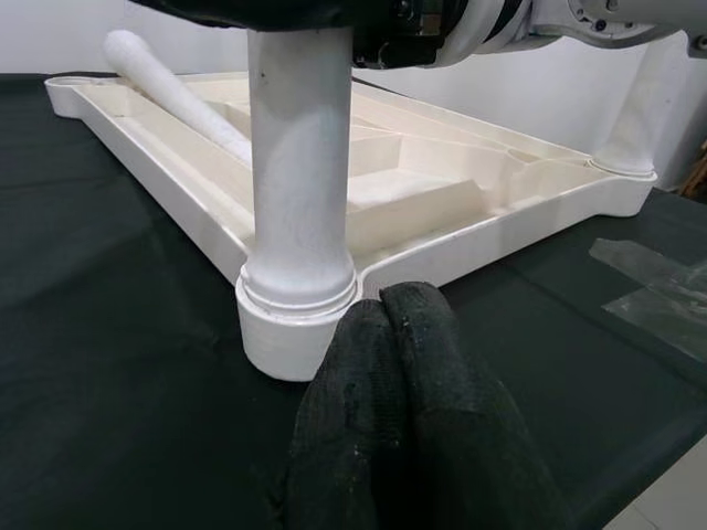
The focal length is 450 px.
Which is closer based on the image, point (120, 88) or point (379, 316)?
point (379, 316)

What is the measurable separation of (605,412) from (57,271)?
1.031ft

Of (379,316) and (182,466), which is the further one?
(182,466)

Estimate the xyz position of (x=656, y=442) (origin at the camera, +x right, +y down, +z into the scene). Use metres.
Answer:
(0.137, 0.081, 0.206)

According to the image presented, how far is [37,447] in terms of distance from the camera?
0.177 meters

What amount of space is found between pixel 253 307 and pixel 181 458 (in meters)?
0.067

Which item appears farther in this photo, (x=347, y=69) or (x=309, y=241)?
(x=309, y=241)

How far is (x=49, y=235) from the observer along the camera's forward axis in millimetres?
304

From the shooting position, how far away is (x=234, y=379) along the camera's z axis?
0.213 meters

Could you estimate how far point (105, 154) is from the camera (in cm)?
43.3

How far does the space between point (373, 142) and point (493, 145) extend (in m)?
0.121

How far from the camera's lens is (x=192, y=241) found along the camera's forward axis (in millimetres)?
311

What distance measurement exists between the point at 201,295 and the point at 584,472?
213 mm

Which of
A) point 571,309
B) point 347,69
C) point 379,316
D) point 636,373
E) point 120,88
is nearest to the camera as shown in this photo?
point 379,316

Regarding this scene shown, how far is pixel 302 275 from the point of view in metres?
0.197

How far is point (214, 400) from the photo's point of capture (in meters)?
0.202

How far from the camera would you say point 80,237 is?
30.4 centimetres

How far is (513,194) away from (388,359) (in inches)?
14.89

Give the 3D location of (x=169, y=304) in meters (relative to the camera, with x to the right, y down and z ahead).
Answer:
(-0.107, 0.022, 0.254)

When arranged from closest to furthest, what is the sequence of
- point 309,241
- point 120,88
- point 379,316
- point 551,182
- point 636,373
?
point 379,316 → point 309,241 → point 636,373 → point 551,182 → point 120,88

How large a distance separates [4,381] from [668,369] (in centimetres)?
33.3

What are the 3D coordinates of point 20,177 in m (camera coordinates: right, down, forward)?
(-0.286, -0.075, 0.378)

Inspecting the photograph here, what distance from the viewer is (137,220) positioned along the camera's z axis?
33.0 cm
